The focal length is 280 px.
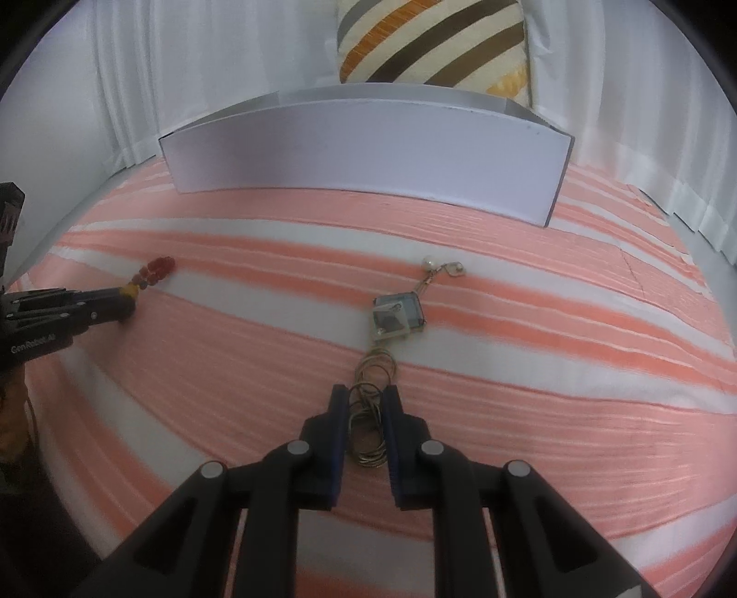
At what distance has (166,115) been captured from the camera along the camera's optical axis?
1.651 ft

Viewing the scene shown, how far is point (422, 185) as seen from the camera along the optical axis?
0.243 m

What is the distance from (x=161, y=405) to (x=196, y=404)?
27 millimetres

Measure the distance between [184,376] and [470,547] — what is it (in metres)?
0.164

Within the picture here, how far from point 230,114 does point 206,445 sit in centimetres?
49.3

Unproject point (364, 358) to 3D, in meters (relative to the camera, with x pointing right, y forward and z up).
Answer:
(0.000, 0.145, -0.021)

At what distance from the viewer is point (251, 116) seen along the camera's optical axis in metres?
0.220

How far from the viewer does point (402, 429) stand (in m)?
0.086

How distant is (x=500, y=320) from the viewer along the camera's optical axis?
0.159 m

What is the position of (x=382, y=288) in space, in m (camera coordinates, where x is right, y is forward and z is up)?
(0.012, 0.180, 0.019)

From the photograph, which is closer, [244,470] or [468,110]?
[244,470]

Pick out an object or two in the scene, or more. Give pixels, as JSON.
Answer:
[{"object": "striped pillow", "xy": [433, 46]}]

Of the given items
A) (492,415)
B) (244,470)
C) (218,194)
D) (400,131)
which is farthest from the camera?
(218,194)

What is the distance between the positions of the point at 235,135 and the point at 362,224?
18.7 centimetres

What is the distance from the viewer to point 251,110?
0.390 metres

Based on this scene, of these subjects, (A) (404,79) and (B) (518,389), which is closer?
(B) (518,389)

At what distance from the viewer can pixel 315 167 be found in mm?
258

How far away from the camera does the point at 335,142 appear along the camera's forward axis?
231 mm
